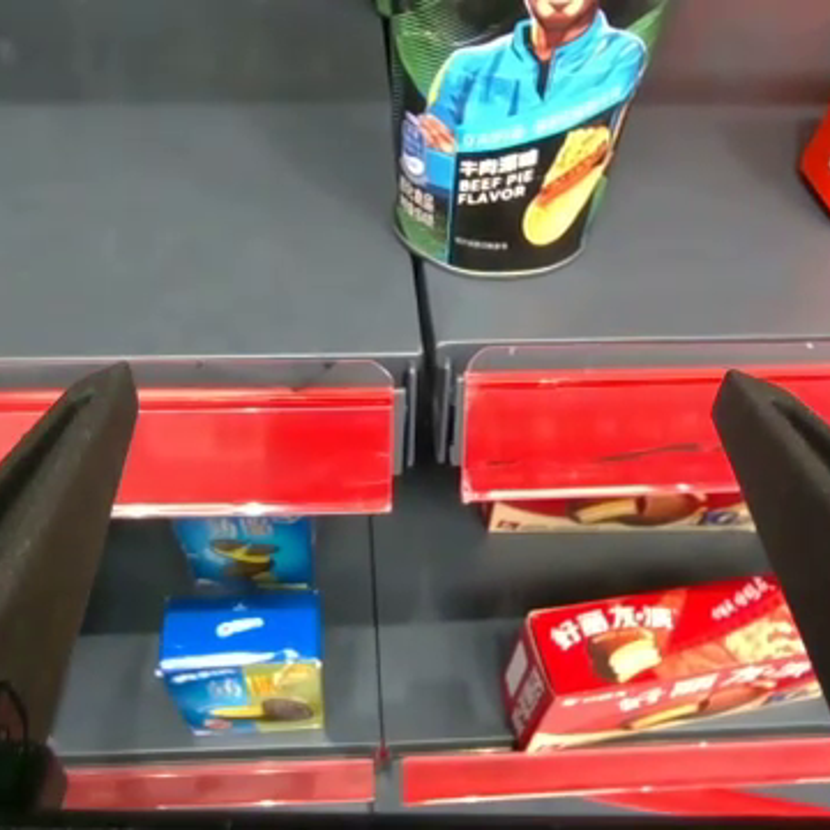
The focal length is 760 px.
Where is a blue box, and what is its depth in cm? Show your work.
Pixel: (238, 672)
Opposite edges: (157, 667), (318, 660)
Span in pixels = sqrt((318 - 157)**2 + (667 - 660)**2) = 161 px
Real span ~ 9.2 cm
Distance = focal length * real span / span in pixels = 760 * 9.2 / 161 = 43.4 cm
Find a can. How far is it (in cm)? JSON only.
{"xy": [515, 70], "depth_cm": 18.3}
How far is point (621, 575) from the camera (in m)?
0.591
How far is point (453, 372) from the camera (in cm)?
21.6
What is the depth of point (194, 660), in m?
0.431
